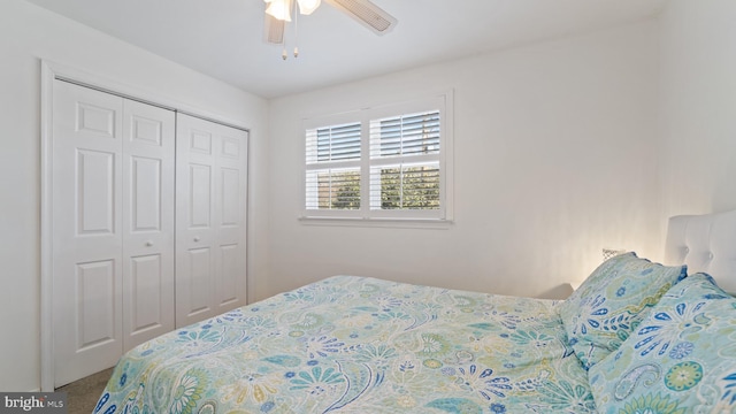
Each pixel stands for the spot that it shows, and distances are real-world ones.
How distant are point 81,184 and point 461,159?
2805 mm

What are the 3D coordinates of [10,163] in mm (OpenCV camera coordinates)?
(-2110, -255, 1942)

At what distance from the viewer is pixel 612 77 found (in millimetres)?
2230

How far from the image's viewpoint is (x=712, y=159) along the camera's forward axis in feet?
4.83

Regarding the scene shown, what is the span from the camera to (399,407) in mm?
880

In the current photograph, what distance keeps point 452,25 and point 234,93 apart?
2.26 metres

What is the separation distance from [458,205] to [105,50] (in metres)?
2.90

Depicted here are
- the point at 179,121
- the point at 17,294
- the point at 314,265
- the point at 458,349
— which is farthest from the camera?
the point at 314,265

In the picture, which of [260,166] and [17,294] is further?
[260,166]

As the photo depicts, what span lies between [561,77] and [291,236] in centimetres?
286

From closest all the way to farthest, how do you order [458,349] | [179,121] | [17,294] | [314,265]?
[458,349] < [17,294] < [179,121] < [314,265]

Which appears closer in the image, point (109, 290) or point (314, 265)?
point (109, 290)

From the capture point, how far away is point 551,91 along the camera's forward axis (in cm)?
242

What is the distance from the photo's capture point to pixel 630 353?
0.84 metres

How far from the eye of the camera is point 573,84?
2.35 m

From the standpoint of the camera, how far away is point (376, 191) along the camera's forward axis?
123 inches

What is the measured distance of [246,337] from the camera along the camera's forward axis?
134 centimetres

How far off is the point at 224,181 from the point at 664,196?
3.52 meters

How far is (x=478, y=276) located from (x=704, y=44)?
187 cm

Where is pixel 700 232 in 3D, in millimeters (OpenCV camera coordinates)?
(1347, 105, 1330)

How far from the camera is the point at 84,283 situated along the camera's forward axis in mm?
2279

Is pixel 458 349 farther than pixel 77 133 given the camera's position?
No

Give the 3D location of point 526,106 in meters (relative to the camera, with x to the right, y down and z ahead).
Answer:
(1.20, -0.77, 2.50)
